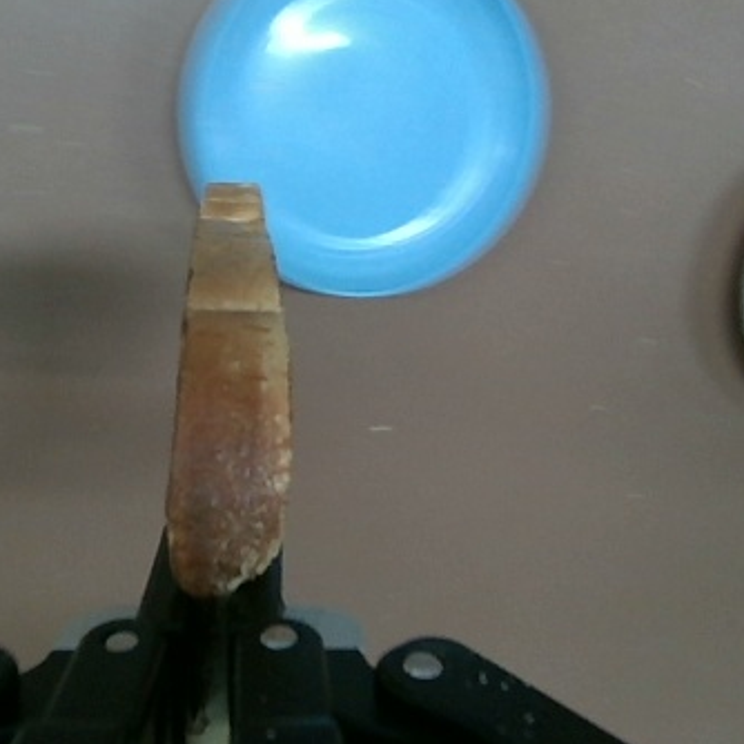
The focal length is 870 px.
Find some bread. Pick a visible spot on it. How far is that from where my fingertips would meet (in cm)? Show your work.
Where the fingertips would meet: at (220, 572), depth ≈ 16.4 cm
Bread: at (230, 468), depth ≈ 12.3 cm
Ahead = object depth − fingertip depth = 12.3 − 16.4 = -4.1 cm
Right of the fingertips ≈ 0.4 cm
Down from the fingertips ≈ -3.0 cm
Distance = √(ahead² + right² + down²) = √((-4.1)² + 0.4² + (-3.0)²) = 5.1 cm
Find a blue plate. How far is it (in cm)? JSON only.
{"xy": [364, 74], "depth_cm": 47.5}
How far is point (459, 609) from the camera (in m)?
0.56
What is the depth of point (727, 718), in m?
0.63
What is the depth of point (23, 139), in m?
0.45
